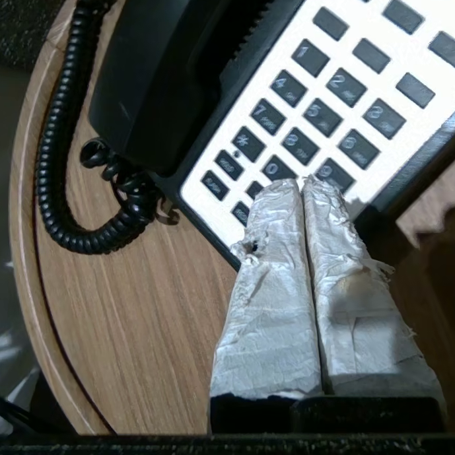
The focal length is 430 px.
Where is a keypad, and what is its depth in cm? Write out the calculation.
Location: (298, 143)
Opposite edges: (287, 135), (312, 157)
Apparent span = √((312 - 287)² + (157 - 135)²) = 33 px
Actual span ≈ 1.5 cm
Distance from the camera = focal length × actual span / apparent span = 430 × 1.5 / 33 = 19.5 cm
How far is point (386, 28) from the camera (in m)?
0.164
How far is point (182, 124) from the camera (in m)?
0.203
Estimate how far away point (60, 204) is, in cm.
29.4
